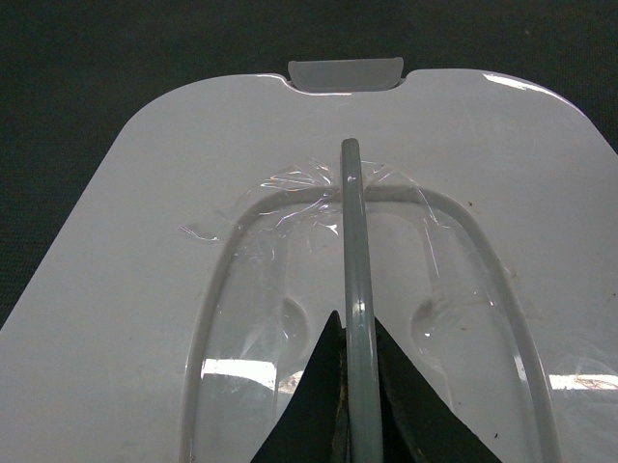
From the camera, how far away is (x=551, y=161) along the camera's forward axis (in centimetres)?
15.9

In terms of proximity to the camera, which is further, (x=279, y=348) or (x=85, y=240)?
(x=85, y=240)

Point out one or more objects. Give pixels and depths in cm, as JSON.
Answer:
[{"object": "lid", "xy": [117, 290], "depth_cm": 13.1}]

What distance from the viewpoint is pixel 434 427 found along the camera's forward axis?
0.06 metres

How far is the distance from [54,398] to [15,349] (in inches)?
0.93

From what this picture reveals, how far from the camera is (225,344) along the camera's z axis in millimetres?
119

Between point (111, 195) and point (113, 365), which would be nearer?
point (113, 365)

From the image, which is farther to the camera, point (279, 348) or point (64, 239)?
point (64, 239)

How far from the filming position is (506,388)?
106 millimetres

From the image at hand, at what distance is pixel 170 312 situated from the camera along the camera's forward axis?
0.12 m

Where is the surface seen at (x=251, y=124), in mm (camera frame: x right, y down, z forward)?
(-30, -54, 183)

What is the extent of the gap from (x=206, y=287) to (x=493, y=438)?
95 mm

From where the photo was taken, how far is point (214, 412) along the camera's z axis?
0.11 meters

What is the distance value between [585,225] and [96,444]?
0.17 m

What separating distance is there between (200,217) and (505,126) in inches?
5.50

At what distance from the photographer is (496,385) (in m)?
0.11

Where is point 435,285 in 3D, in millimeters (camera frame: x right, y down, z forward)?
(40, 15, 128)

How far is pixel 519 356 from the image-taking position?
0.11 m
